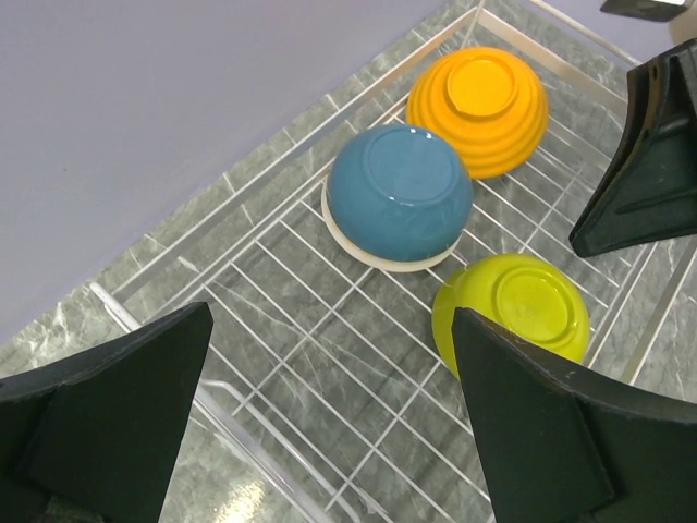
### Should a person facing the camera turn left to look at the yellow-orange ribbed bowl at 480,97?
yes

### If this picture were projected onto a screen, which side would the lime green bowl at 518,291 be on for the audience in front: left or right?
right

